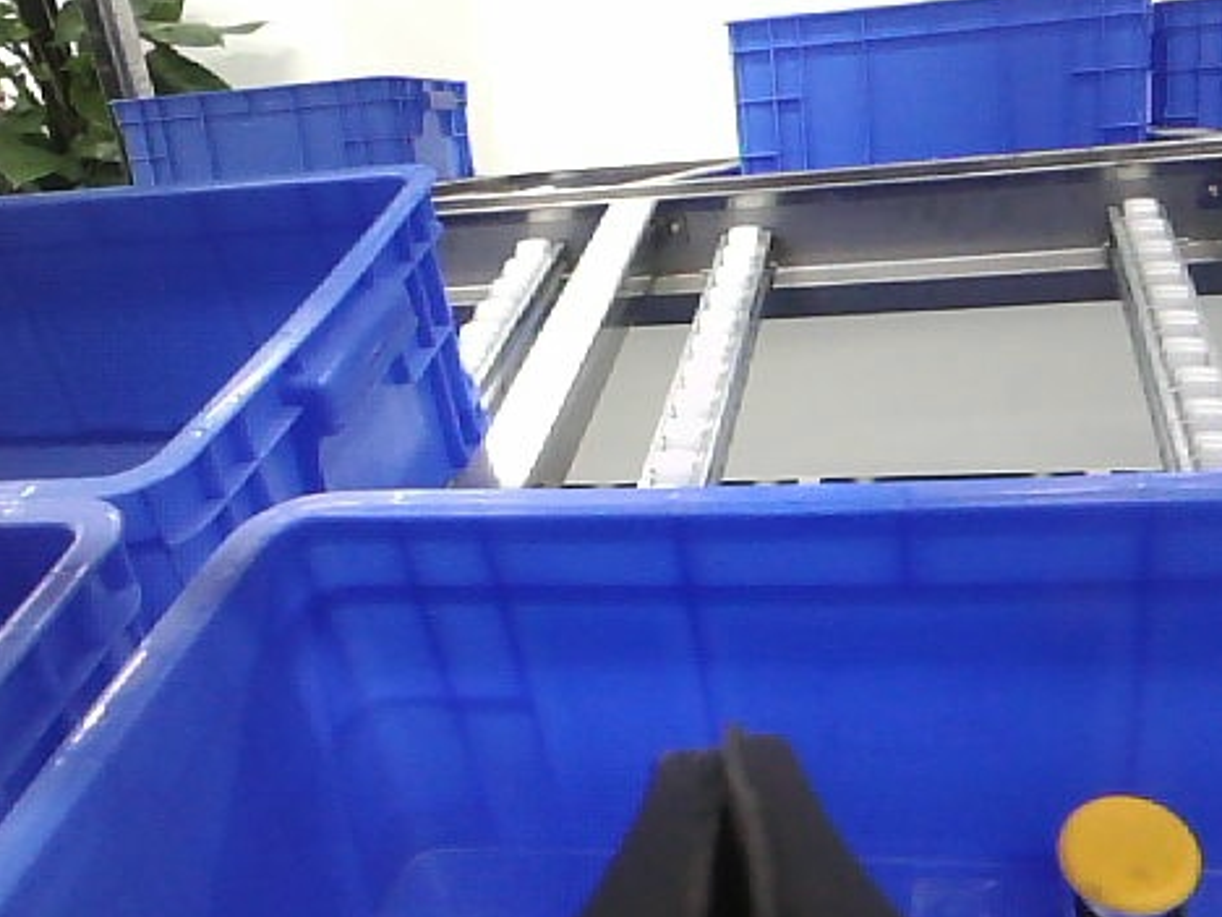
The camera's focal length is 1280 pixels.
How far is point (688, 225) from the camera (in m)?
1.057
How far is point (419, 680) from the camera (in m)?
0.454
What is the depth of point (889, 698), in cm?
42.7
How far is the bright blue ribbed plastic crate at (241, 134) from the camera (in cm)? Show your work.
True span: about 48.3 cm
Edges: (124, 135), (466, 125)
Span in pixels = sqrt((466 - 124)^2 + (135 - 125)^2) = 342 px
Distance = focal length * true span / span in pixels = 1280 * 48.3 / 342 = 180.8 cm
